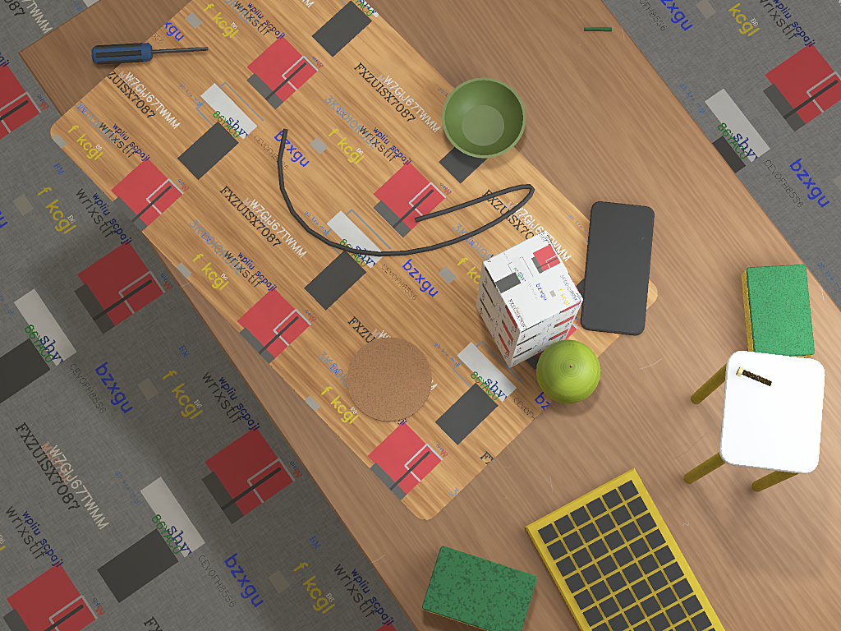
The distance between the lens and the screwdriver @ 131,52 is 5.9 ft.
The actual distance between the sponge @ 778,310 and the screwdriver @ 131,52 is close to 2.5 ft.
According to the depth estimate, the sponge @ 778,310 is 5.7 ft from the camera.
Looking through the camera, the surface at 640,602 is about 5.6 ft away.
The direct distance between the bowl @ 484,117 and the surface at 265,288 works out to 1.0 ft.
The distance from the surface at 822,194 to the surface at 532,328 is 4.3 ft.
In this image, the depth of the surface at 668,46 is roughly 9.1 ft.
